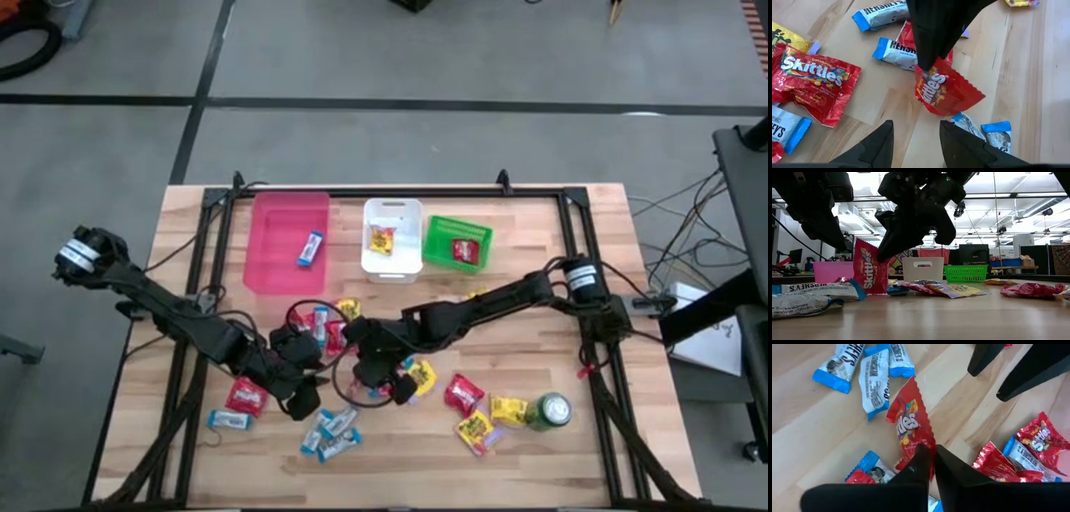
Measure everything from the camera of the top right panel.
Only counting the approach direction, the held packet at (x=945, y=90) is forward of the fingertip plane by 41 mm.
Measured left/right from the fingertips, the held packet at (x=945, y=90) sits 26 mm to the right.
